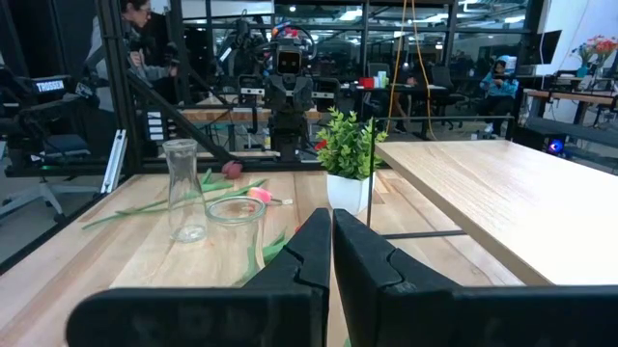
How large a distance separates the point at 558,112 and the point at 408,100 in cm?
166.7

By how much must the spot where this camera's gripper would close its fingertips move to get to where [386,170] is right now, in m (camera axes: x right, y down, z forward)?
(0.181, -0.020, 0.647)

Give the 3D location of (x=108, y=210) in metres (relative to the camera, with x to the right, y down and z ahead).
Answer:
(-0.347, 0.070, 0.545)

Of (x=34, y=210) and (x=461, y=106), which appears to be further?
(x=461, y=106)

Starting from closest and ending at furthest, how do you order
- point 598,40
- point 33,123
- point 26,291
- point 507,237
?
point 507,237 → point 26,291 → point 33,123 → point 598,40

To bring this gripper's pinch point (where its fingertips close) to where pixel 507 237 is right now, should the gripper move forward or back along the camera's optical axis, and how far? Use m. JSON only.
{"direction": "forward", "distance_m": 0.081}

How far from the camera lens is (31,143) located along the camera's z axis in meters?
0.705

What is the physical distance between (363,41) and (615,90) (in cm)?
302.4

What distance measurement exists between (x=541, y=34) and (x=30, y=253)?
4568mm

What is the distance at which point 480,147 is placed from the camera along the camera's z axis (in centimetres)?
40.5

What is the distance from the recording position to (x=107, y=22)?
2.059ft

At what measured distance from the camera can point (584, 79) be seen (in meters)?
2.972

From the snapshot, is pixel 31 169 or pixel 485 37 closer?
pixel 31 169

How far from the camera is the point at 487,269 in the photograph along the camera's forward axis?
39.7 cm

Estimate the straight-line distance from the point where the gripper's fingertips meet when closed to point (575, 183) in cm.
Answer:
29.2

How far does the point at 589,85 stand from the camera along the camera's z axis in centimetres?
294.2

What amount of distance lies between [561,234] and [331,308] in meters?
0.219

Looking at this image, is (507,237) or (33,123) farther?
(33,123)

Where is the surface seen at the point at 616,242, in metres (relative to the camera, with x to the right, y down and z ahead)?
(0.185, 0.043, 0.186)

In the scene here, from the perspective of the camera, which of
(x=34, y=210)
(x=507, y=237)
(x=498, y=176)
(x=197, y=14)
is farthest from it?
(x=197, y=14)

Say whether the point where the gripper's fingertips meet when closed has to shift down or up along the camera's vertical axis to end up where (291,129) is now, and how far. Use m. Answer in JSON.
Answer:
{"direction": "up", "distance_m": 0.115}

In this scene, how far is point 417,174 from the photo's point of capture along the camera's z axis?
303mm

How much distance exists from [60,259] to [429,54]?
5.276 m

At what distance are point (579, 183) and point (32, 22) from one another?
3.925 m

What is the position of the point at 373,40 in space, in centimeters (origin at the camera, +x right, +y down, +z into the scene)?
(101.5, -199.9, 478.7)

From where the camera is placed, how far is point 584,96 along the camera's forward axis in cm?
267.8

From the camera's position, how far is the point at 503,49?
4.786 m
